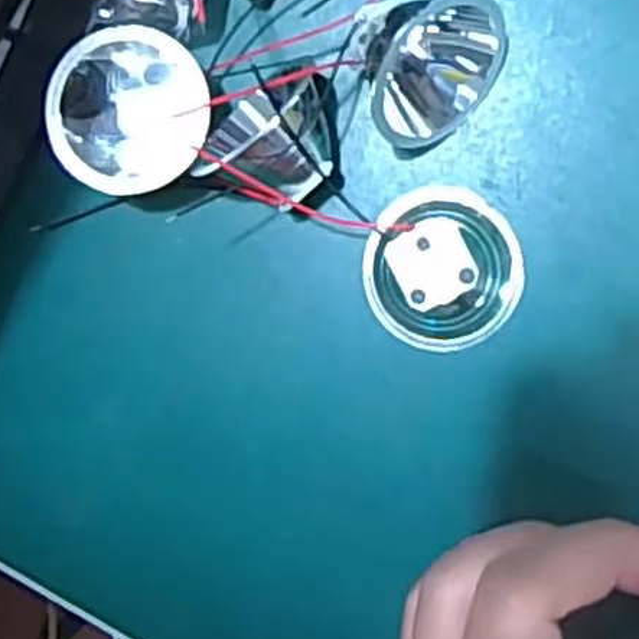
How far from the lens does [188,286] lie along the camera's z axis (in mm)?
288

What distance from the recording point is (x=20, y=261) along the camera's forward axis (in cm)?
29.3

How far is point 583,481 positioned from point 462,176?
0.09m

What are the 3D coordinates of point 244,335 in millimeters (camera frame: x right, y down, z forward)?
(-22, 4, 286)

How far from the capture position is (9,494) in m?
0.30

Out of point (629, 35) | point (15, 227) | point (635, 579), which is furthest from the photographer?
point (15, 227)

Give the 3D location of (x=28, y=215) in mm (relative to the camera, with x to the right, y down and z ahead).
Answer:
(-88, -32, 289)

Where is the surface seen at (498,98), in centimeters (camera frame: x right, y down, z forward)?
(5.1, -6.3, 26.5)

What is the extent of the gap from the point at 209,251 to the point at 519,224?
3.57 inches

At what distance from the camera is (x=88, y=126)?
26.6 centimetres

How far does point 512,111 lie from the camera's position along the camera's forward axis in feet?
0.87

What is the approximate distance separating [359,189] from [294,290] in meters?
0.04

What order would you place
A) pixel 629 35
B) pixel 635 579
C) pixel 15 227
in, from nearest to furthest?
pixel 635 579, pixel 629 35, pixel 15 227

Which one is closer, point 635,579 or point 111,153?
point 635,579

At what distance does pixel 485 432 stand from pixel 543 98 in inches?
3.76

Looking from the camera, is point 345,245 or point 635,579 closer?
point 635,579

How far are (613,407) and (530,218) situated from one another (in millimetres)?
57

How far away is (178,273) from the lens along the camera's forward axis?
0.29 m

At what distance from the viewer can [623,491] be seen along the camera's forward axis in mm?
271

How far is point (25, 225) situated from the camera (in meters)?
0.29

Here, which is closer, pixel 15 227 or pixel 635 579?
pixel 635 579

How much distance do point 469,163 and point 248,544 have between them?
128 mm

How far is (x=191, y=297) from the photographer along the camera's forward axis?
288mm
